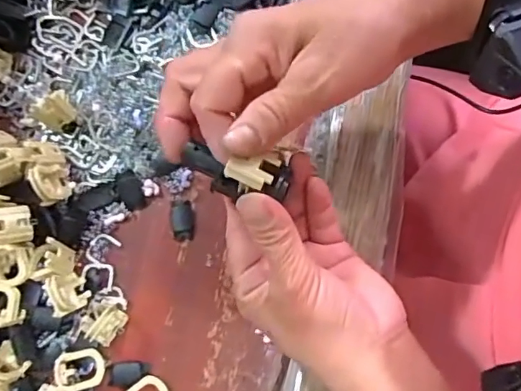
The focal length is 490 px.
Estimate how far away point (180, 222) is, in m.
0.304
